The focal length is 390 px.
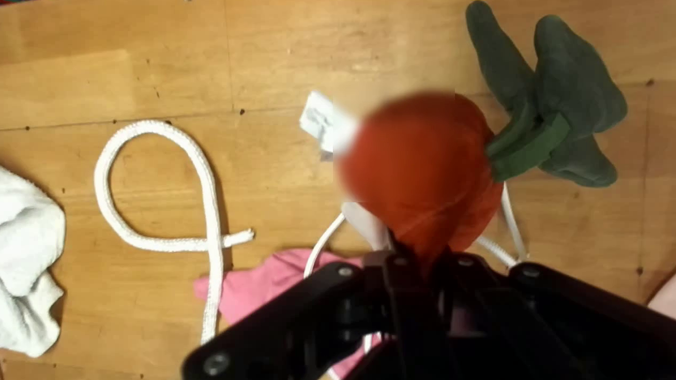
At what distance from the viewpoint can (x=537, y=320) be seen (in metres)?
0.09

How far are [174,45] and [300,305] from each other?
1.313 feet

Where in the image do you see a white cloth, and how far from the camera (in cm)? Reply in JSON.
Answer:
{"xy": [27, 254], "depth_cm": 48.6}

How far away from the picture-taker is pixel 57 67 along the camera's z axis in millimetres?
462

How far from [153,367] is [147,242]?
158mm

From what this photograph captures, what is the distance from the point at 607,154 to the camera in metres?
0.33

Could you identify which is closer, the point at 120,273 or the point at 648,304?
the point at 648,304

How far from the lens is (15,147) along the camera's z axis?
493 millimetres

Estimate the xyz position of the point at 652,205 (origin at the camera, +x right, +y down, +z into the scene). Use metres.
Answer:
(0.263, 0.013, 0.328)

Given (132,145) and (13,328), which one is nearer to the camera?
(132,145)

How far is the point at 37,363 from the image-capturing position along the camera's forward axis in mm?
531

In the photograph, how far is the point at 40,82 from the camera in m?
0.47

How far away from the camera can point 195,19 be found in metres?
0.41

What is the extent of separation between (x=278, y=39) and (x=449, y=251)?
0.32m

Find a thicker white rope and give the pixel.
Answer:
(206,184)

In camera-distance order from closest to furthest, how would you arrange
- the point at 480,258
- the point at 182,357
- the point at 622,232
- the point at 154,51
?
the point at 480,258 → the point at 622,232 → the point at 154,51 → the point at 182,357

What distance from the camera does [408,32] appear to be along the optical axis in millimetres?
359

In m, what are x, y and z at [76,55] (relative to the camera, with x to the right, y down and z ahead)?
(-0.300, -0.155, 0.453)

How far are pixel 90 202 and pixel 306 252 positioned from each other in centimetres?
27.9
